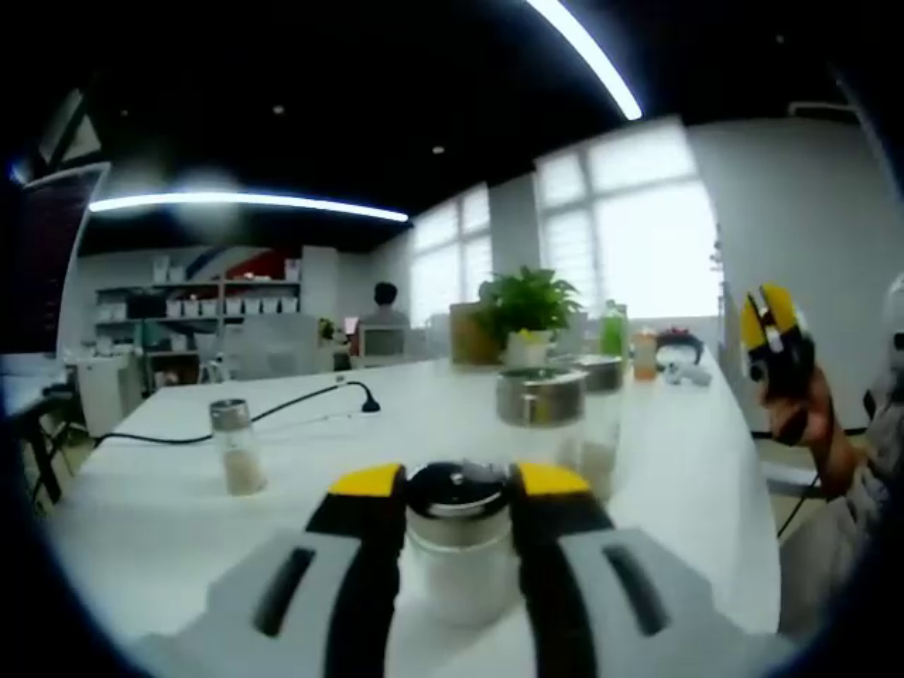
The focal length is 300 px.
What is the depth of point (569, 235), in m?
2.554
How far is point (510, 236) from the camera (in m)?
3.085
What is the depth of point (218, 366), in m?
1.871
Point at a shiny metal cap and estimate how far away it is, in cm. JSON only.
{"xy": [534, 396], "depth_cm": 15.3}
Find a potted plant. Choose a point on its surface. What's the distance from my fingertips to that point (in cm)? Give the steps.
Where the fingertips would meet: pixel (453, 449), depth ≈ 12.4 cm
Potted plant: pixel (528, 304), depth ≈ 100.0 cm
Forward = object depth - fingertip depth = 100.0 - 12.4 = 87.6 cm
Right of the fingertips ≈ 24.2 cm
Down from the fingertips ≈ -15.7 cm
Distance = sqrt(forward^2 + right^2 + down^2) = sqrt(87.6^2 + 24.2^2 + (-15.7)^2) = 92.2 cm
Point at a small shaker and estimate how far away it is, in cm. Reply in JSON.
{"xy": [230, 417], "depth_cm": 19.9}
